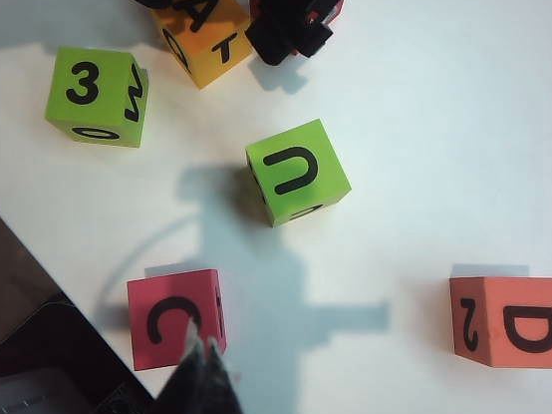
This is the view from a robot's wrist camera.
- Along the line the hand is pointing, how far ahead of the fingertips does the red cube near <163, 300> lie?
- Approx. 12.8 centimeters.
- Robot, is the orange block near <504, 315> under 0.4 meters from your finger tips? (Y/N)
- Y
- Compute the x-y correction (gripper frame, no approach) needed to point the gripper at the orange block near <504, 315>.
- 15.5 centimeters to the right, 12.2 centimeters down.
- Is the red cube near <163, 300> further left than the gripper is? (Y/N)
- Y
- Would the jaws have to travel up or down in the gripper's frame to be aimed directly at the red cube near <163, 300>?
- Down.
